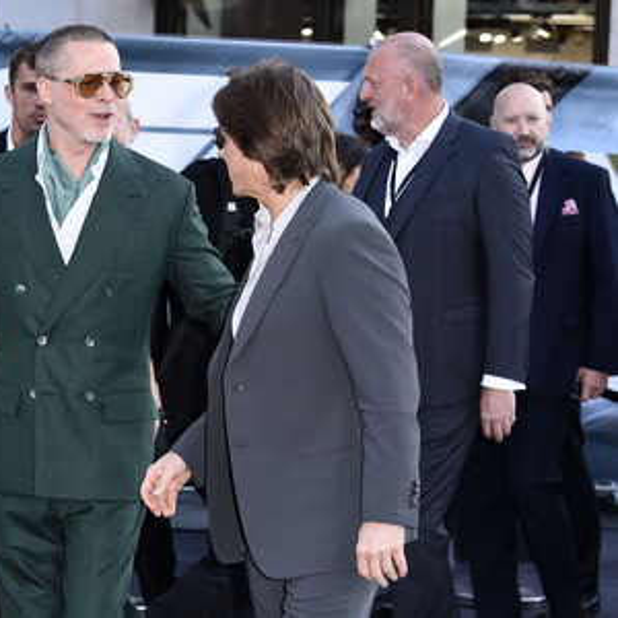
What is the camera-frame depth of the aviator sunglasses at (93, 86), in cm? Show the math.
Edges: (47, 78), (133, 78)
Real size parallel to the image plane: about 17.6 cm
Size in pixels = 133 - 47 = 86 px
Focal length: about 2450 px
Depth = focal length * real size / size in pixels = 2450 * 17.6 / 86 = 501.4 cm
